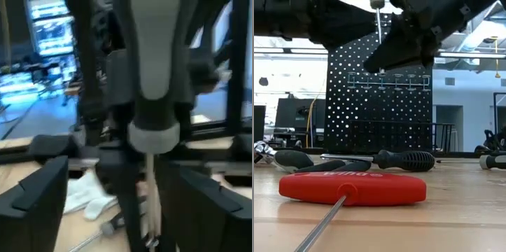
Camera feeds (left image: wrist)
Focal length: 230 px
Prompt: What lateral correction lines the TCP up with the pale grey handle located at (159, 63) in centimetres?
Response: Right 2.4 cm

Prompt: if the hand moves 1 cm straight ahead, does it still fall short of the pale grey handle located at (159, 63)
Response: Yes

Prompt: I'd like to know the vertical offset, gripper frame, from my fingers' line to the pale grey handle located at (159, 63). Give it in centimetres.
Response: Up 4.7 cm

